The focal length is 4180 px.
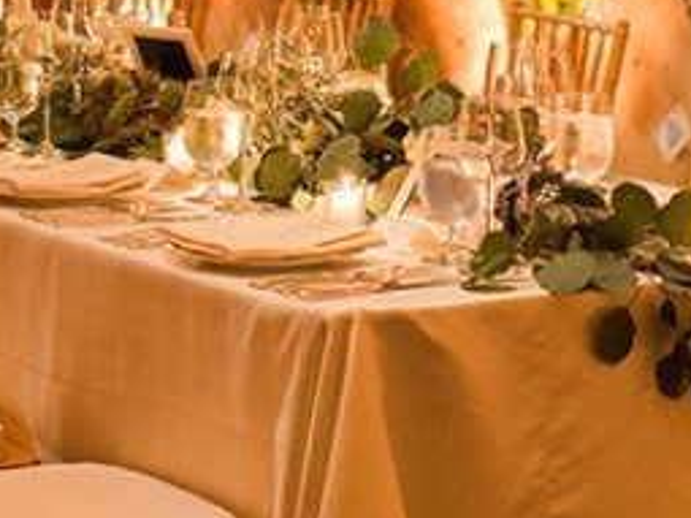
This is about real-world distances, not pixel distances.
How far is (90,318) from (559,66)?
0.79m

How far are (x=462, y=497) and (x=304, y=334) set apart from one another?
263 mm

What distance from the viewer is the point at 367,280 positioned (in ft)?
15.8

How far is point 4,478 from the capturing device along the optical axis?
16.4 ft

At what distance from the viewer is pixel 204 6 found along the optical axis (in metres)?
9.16

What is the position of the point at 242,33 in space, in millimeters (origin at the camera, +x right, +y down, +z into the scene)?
(-247, -539, 10024)

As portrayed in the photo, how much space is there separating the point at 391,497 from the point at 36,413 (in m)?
1.00

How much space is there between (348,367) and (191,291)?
45 cm

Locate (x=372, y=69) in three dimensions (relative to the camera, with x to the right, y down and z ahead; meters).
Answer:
(0.04, -0.28, 6.08)

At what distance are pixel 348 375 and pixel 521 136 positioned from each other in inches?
24.2

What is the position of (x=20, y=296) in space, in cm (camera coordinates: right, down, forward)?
(-42, 5, 545)

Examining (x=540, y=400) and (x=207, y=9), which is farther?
(x=207, y=9)

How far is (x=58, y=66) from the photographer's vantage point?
616 centimetres

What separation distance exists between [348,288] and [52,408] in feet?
2.51

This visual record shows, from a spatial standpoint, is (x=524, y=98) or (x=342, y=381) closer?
(x=342, y=381)

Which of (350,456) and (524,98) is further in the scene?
(524,98)

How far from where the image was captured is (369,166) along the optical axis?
18.1 feet

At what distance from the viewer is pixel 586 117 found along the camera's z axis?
5189mm

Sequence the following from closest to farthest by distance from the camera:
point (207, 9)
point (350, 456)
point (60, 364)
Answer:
1. point (350, 456)
2. point (60, 364)
3. point (207, 9)

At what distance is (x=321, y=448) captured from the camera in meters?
4.59

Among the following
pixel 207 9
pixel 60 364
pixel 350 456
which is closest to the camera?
pixel 350 456

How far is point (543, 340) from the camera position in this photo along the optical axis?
471 cm

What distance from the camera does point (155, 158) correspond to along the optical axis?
6036 mm
